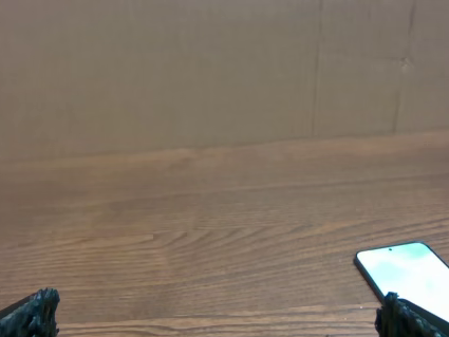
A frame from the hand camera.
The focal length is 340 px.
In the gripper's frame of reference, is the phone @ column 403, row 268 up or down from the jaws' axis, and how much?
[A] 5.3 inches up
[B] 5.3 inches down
[B] 5.3 inches down
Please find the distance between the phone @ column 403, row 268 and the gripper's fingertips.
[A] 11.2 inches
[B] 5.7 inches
[A] 11.2 inches
